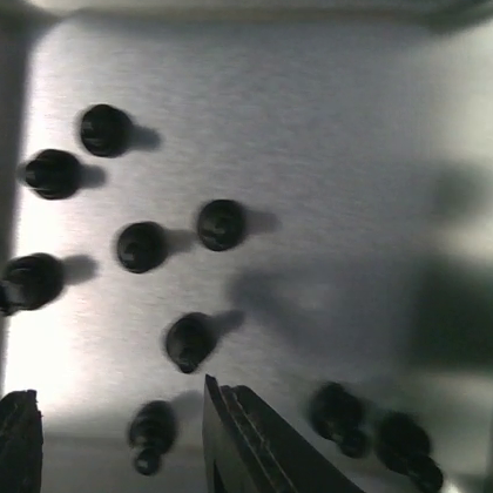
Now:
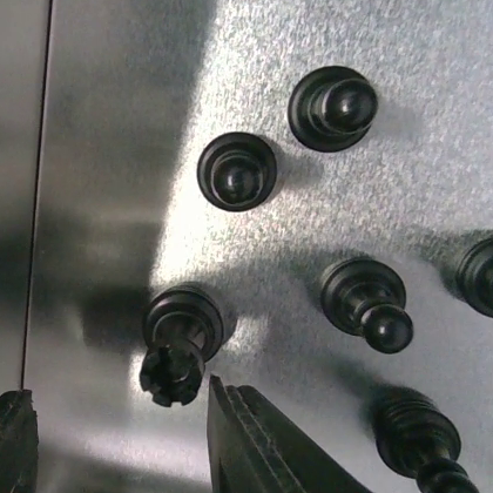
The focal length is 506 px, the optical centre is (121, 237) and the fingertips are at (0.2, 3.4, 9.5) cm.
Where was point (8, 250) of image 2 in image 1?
out of view
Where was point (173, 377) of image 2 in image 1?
[10, 300]
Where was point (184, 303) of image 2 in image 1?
[29, 264]
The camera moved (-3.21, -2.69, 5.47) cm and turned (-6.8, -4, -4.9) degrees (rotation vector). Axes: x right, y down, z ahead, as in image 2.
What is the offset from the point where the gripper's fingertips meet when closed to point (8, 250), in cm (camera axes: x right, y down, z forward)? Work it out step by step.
Match in image 1: out of view, so can't triangulate
Estimated depth ≈ 10.6 cm
Right of the camera = (x − centre x) × depth ÷ focal length = (8 − 121) × 10.6 ÷ 506 = -2.4 cm
Down from the camera = (y − centre y) × depth ÷ focal length = (250 − 237) × 10.6 ÷ 506 = 0.3 cm
From the fingertips = (right, down, depth) − fingertips = (-2.4, 0.3, 10.6) − (0.2, 3.4, 9.5) = (-2.6, -3.1, 1.1) cm
Would closing now pinch that exact spot? no
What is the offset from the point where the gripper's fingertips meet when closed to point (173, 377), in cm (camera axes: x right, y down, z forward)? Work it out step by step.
Match in image 1: (10, 300)
Lens distortion: small
With the camera's turn undone = (10, 300) rotated by (6.8, 4, 4.9) degrees = (45, 231)
Disparity in y = 231 − 377 = -146 px
Pixels from centre = 231 − 237 = -6 px
Depth = (focal length × move down − pixels from centre × move ahead) ÷ disparity = (506 × (-2.69) − (-6) × 5.47) ÷ (-146) = (-1361.14 − (-32.82)) ÷ (-146) = -1328.32 ÷ (-146) = 9.1 cm
Right of the camera = (x − centre x) × depth ÷ focal length = (173 − 121) × 9.1 ÷ 506 = 0.9 cm
Down from the camera = (y − centre y) × depth ÷ focal length = (377 − 237) × 9.1 ÷ 506 = 2.5 cm
From the fingertips = (right, down, depth) − fingertips = (0.9, 2.5, 9.1) − (0.2, 3.4, 9.5) = (0.7, -0.9, -0.4) cm
Would closing now pinch that exact spot? yes
